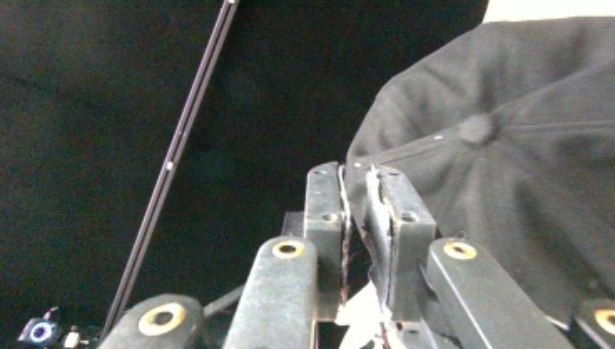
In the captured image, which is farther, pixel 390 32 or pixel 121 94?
pixel 390 32

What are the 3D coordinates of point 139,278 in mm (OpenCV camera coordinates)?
(-555, 343, 1220)

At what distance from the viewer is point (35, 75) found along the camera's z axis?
1004 millimetres

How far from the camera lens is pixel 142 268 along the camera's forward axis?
1215 millimetres

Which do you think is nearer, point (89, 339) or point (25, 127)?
point (25, 127)

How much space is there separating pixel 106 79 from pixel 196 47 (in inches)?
10.55

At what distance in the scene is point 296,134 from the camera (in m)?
1.23

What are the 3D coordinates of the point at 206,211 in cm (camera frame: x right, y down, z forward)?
(-33.5, 12.2, 122.3)

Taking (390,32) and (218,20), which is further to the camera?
(390,32)

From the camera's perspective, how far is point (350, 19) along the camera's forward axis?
1180 millimetres

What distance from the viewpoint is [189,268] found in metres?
1.26

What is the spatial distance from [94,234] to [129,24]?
0.64 meters

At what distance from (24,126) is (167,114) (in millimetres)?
377

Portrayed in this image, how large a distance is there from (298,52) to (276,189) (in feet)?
1.52

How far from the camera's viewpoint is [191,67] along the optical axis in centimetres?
108.7

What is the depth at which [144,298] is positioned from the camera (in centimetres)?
124.4

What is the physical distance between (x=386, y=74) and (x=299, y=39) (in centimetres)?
32.8

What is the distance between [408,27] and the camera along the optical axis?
48.52 inches

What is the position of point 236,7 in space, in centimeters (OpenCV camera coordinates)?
(-20.6, -48.7, 105.7)

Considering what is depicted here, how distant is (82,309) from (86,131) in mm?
592

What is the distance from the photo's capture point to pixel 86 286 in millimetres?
1189
